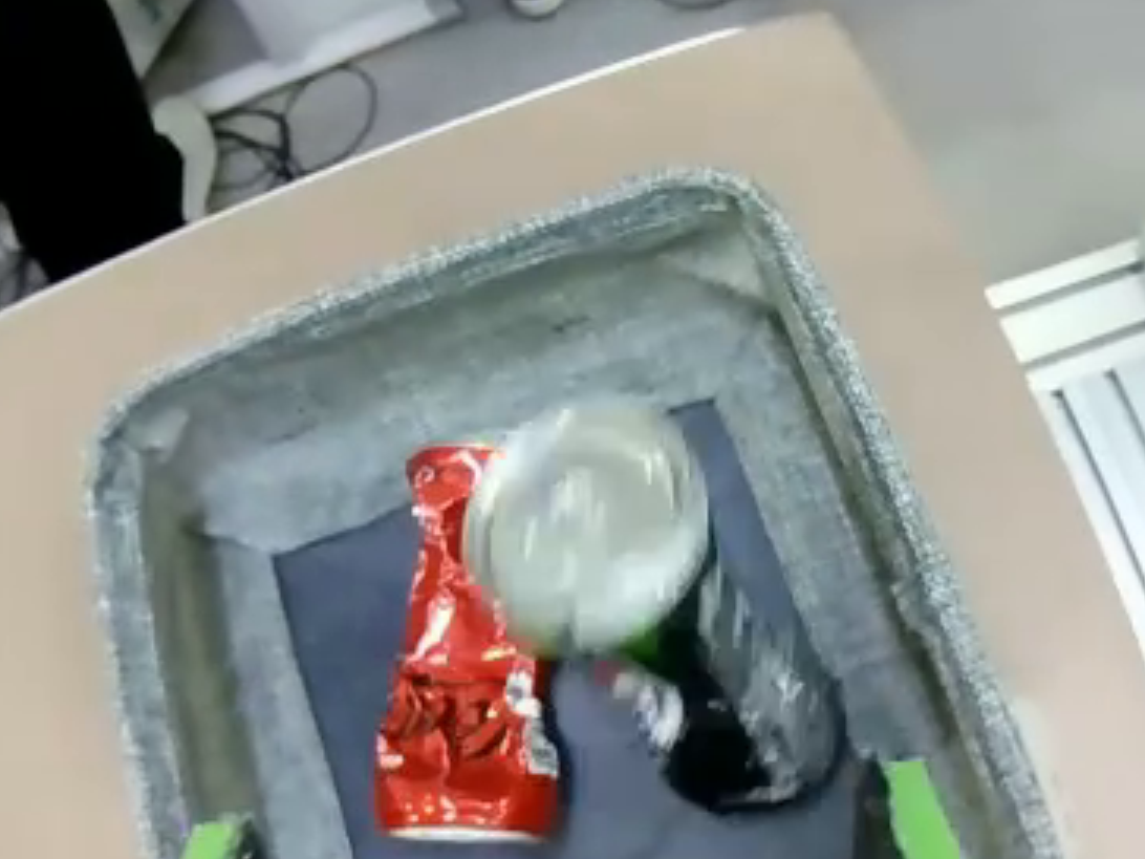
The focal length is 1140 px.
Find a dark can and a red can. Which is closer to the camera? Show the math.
Dark can: at (649, 586), depth ≈ 21.6 cm
Red can: at (460, 668), depth ≈ 33.0 cm
Comparison: 21.6 < 33.0
Answer: dark can
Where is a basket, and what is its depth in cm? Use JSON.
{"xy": [822, 357], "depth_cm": 30.7}
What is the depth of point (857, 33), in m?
1.39
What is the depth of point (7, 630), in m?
0.42
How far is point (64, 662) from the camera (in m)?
0.41
